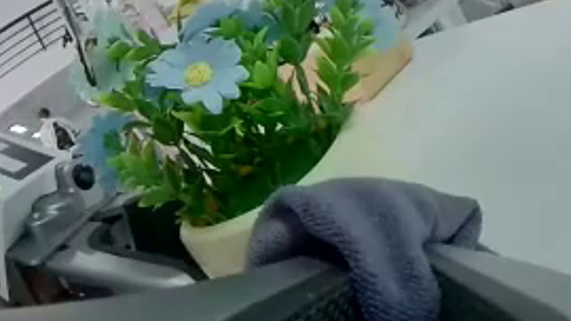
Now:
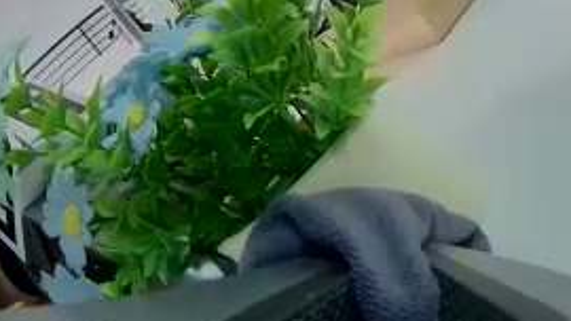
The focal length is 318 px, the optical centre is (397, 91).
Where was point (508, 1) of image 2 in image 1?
[434, 70]
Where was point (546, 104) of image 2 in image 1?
[436, 185]
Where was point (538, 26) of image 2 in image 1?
[451, 103]
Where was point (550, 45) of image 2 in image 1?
[456, 125]
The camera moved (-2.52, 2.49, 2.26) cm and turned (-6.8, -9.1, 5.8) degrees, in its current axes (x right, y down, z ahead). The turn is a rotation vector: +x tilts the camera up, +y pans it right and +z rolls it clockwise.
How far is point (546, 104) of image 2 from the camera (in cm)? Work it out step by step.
Match in image 1: (436, 185)
Lens distortion: too large to triangulate
Estimated depth ≈ 17.8 cm
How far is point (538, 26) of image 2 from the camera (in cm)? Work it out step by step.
Match in image 1: (451, 103)
Lens distortion: too large to triangulate
Estimated depth ≈ 25.3 cm
